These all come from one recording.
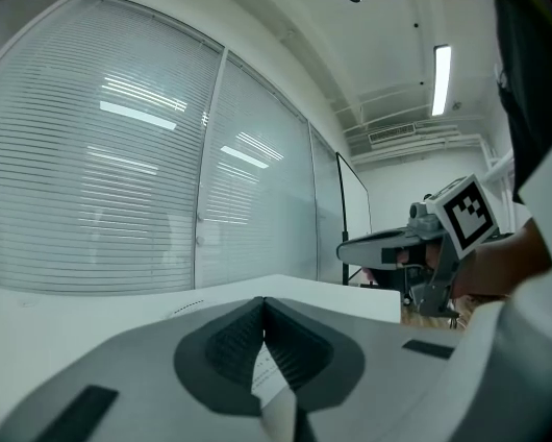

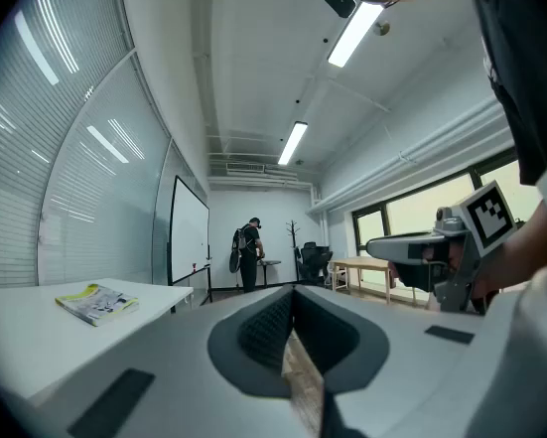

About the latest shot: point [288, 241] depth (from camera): 3.7 meters
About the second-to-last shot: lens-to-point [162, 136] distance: 0.5 meters
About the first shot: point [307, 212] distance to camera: 1.3 meters
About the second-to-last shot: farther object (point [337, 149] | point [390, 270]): point [337, 149]
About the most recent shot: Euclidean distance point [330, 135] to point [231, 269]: 3.3 meters
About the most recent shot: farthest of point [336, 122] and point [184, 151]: point [336, 122]
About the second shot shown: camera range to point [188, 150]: 2.0 meters
